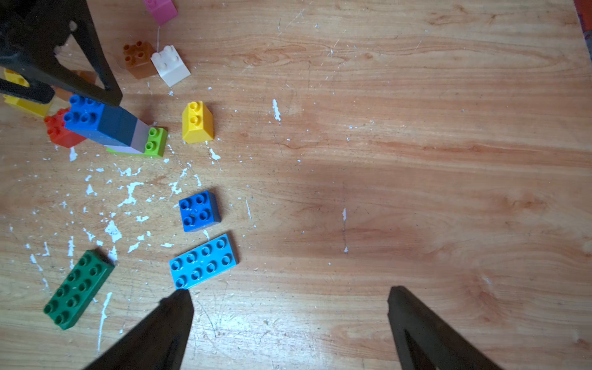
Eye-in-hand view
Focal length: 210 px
depth from camera for the blue brick @ (199, 211)

approx. 0.213m

Does the green plate @ (78, 288) lie left or right of the jaws?

left

Where does the blue brick @ (199, 211) sit, left or right, with respect to the gripper?

left

How far forward must the end effector still travel before its fingertips draw even with the light blue plate @ (204, 261)?

approx. 0.091m

Going 0.05m along the direction the fingers point: short of the green plate @ (78, 288) still?

yep

